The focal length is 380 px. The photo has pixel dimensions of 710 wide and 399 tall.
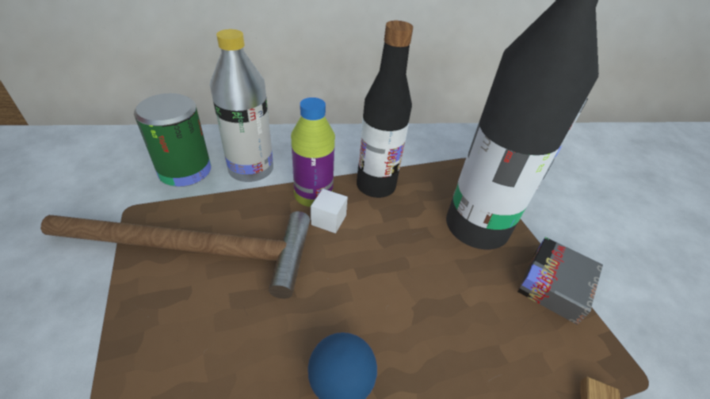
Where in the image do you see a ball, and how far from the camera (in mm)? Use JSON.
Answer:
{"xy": [342, 367], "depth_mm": 314}

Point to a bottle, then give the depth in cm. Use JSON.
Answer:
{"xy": [386, 115], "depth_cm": 45.4}

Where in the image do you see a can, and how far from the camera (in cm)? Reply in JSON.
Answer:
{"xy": [173, 138], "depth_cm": 48.0}

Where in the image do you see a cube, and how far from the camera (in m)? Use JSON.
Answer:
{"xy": [329, 210], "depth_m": 0.476}

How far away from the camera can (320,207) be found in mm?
480

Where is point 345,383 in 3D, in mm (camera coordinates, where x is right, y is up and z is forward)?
(-8, -151, 311)

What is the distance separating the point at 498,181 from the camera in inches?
16.46

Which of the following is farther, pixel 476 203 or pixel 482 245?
pixel 482 245

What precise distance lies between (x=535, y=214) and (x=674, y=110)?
84.3 centimetres

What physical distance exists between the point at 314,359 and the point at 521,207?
290 millimetres

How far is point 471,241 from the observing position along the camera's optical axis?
491 millimetres

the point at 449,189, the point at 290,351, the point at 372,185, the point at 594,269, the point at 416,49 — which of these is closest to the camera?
the point at 290,351

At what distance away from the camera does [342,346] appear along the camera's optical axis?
0.326 metres

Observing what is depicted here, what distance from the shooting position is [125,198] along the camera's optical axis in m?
0.516

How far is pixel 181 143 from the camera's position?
0.489 metres

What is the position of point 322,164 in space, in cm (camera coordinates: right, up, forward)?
(-4.0, 4.4, 47.9)

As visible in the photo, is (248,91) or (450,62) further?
(450,62)

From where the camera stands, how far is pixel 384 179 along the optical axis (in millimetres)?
526

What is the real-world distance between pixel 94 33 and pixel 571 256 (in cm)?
91.1

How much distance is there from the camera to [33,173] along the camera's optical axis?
0.537m

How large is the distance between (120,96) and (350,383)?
2.721 feet
